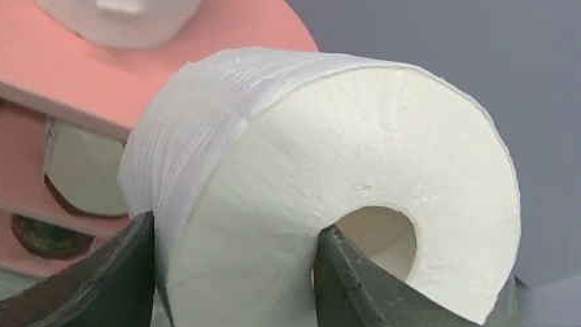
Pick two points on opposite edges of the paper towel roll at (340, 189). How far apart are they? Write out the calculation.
Physical size ≈ 9.7 cm
Opposite edges: (169, 306), (472, 100)
Apparent size = sqrt((472 - 169)^2 + (306 - 100)^2) = 366 px
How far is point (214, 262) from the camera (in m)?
0.123
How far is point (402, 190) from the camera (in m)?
0.137
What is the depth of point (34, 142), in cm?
43.3
